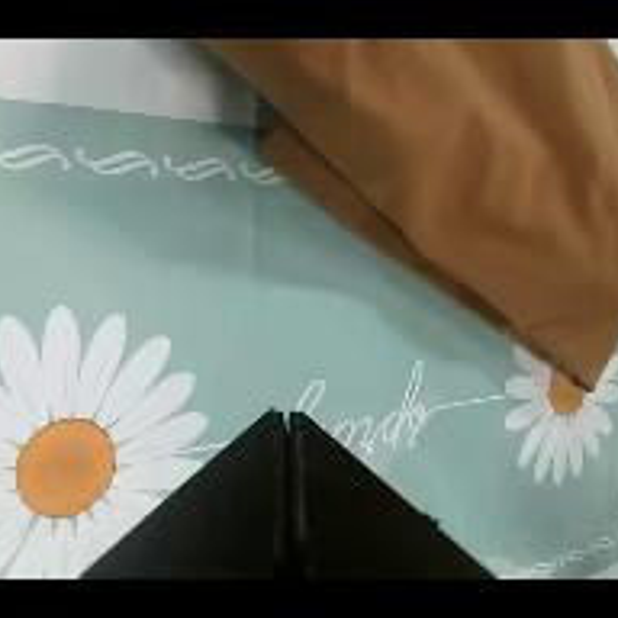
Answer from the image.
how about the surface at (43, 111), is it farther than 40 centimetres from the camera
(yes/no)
no

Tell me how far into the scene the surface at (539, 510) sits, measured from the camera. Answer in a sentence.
I'd say 46.5 centimetres.

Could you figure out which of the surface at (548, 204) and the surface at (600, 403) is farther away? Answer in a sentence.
I'd go with the surface at (600, 403).

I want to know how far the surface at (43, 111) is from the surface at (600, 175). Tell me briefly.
roughly 27.7 centimetres

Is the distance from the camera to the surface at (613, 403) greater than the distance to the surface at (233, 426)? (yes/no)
yes

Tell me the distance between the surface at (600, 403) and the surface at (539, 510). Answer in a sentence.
I get 8.2 centimetres.

